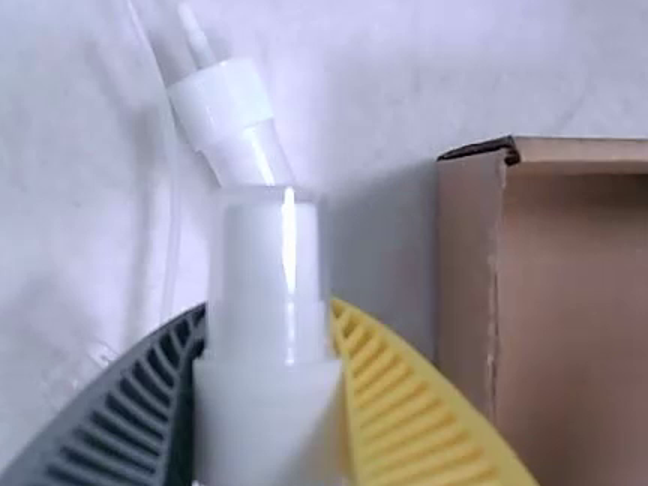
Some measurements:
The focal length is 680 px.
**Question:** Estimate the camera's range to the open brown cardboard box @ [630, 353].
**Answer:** 0.203 meters

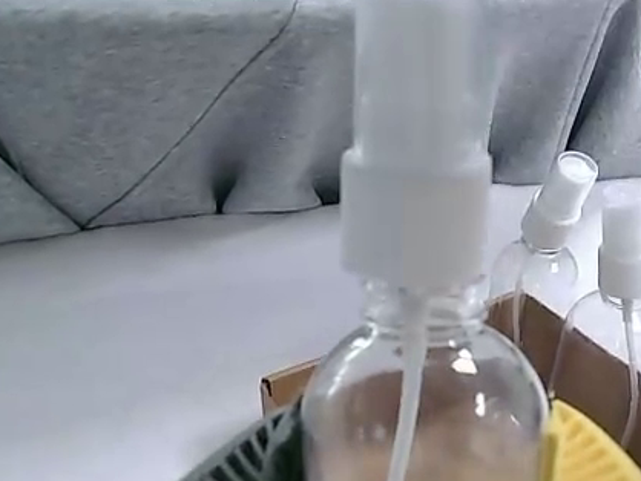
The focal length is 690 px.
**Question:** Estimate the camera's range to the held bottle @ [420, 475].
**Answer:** 0.103 meters

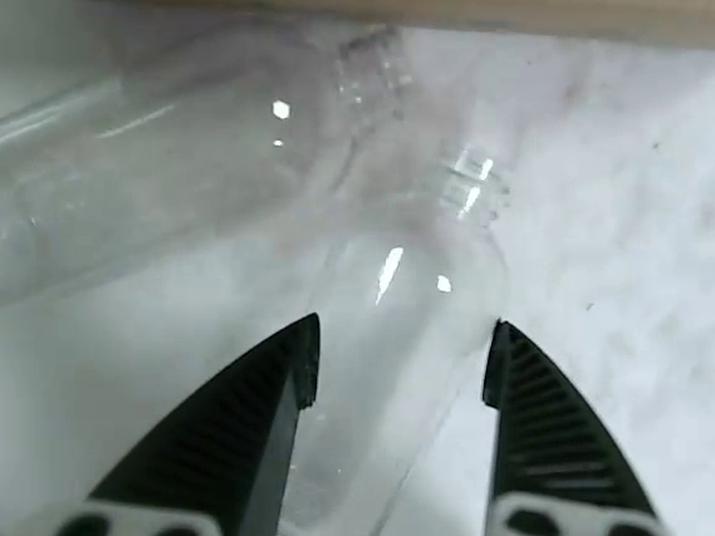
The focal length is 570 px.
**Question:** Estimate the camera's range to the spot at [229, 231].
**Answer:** 0.158 meters

